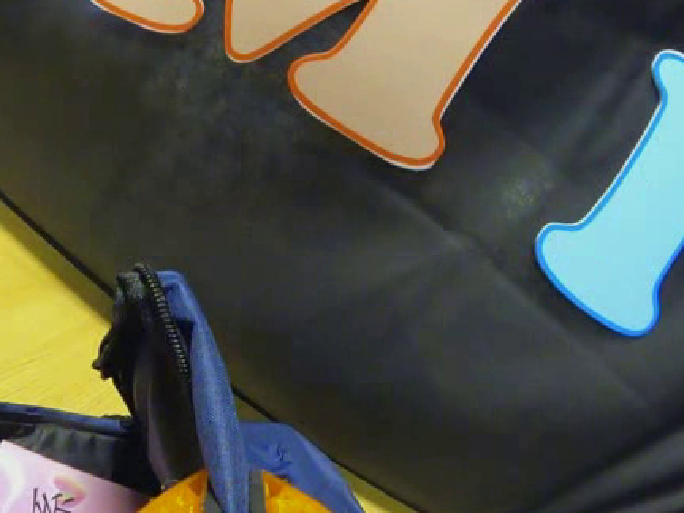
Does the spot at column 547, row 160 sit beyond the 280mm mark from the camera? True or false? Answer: true
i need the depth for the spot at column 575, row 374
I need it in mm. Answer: roughly 514mm
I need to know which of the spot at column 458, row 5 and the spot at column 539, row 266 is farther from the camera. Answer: the spot at column 539, row 266
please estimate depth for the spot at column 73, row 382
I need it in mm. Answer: roughly 435mm
